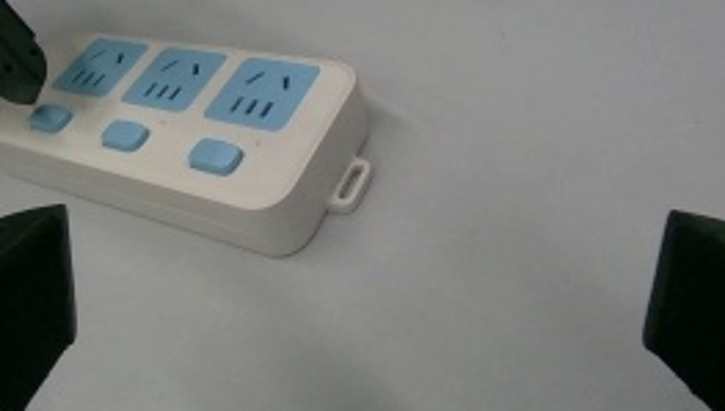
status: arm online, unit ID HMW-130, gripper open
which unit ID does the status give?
Unit ID HMW-130
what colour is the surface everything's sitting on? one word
Grey
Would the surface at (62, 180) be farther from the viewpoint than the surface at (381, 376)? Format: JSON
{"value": true}
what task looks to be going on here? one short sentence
A robot seems to be handling or pressing a switch on a power strip.
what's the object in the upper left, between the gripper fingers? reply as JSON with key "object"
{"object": "power strip"}
